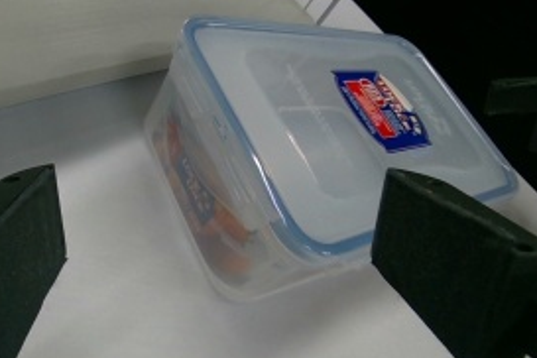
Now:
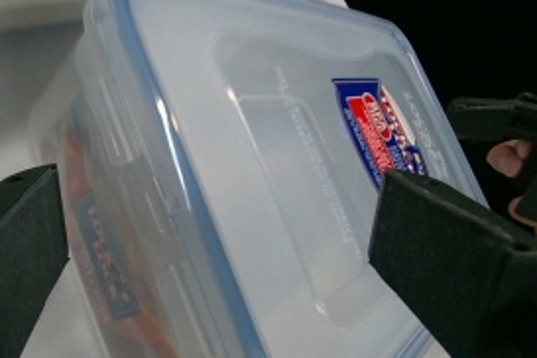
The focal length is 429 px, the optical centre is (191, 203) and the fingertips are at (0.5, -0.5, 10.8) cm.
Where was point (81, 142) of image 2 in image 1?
[175, 122]
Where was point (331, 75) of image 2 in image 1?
[331, 68]
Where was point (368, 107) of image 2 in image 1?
[365, 87]
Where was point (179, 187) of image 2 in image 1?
[227, 121]
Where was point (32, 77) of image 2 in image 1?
[145, 100]
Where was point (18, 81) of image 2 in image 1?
[137, 104]
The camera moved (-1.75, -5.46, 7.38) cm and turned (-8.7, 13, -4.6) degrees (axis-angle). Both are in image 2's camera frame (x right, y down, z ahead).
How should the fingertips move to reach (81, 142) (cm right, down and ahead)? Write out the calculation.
Match in image 1: (175, 122)
Lens distortion: small
Without the rotation = (175, 122) rotated by (8.7, -13, 4.6) degrees = (82, 42)
Shift in y = 42 - 142 = -100 px
Pixels from centre = 42 - 203 = -161 px
Depth = (focal length * move down - pixels from centre * move ahead) / shift = (429 * (-5.46) - (-161) * 7.38) / (-100) = (-2342.34 - (-1188.18)) / (-100) = -1154.16 / (-100) = 11.5 cm
Right of the camera = (x - centre x) * depth / focal length = (81 - 191) * 11.5 / 429 = -2.9 cm
Down from the camera = (y - centre y) * depth / focal length = (142 - 203) * 11.5 / 429 = -1.6 cm
From the fingertips = (right, down, depth) - fingertips = (-2.9, -1.6, 11.5) - (0.5, -0.5, 10.8) = (-3.4, -1.1, 0.7) cm
Between the fingers? maybe
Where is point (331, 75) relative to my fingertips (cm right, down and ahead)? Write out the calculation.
Match in image 1: (331, 68)
Lens distortion: small
Without the rotation = (331, 68) rotated by (8.7, -13, 4.6) degrees = (247, 9)
Shift in x = 247 - 331 = -84 px
Pixels from centre = 247 - 191 = 56 px
Depth = (focal length * move right - pixels from centre * move ahead) / shift = (429 * (-1.75) - 56 * 7.38) / (-84) = (-750.75 - 413.28) / (-84) = -1164.03 / (-84) = 13.9 cm
Right of the camera = (x - centre x) * depth / focal length = (331 - 191) * 13.9 / 429 = 4.5 cm
Down from the camera = (y - centre y) * depth / focal length = (75 - 203) * 13.9 / 429 = -4.1 cm
From the fingertips = (right, down, depth) - fingertips = (4.5, -4.1, 13.9) - (0.5, -0.5, 10.8) = (4.0, -3.6, 3.1) cm
Between the fingers? no
